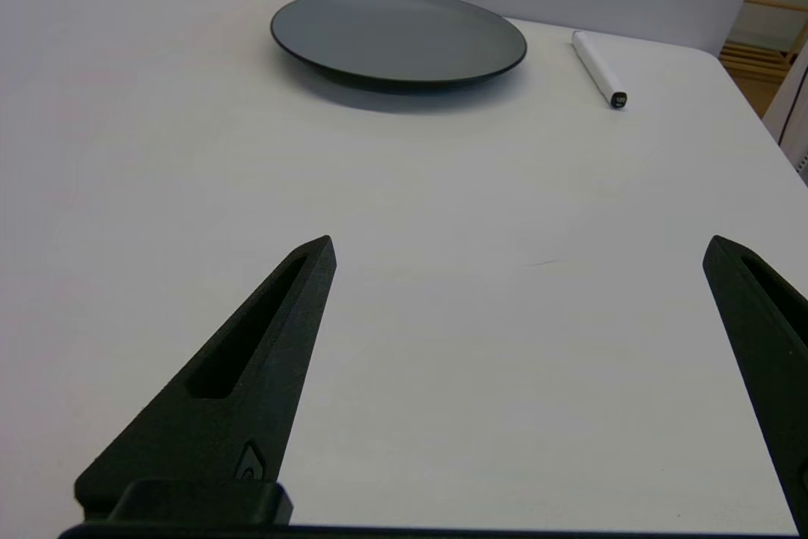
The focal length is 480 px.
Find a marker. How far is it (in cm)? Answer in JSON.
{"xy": [599, 68], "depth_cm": 45.6}
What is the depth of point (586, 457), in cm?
18.4
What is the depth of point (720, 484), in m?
0.181
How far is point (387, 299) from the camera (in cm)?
23.2
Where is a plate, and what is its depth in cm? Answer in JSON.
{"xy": [397, 37], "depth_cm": 46.3}
